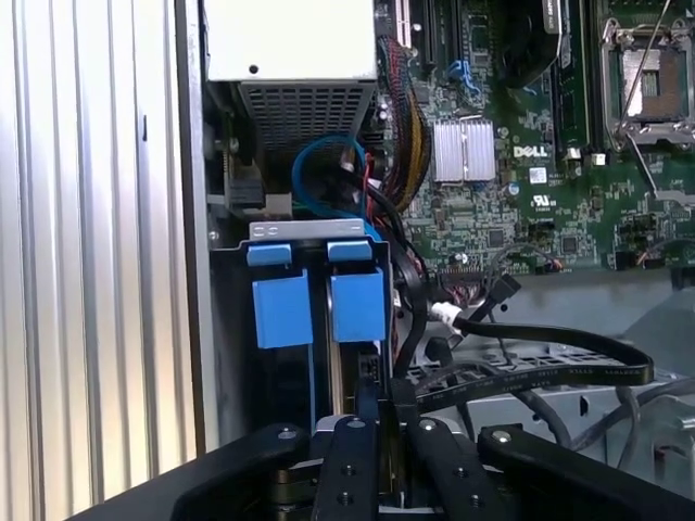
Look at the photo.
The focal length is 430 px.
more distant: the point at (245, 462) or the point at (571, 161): the point at (571, 161)
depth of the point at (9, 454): 30 cm
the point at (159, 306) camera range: 31 cm
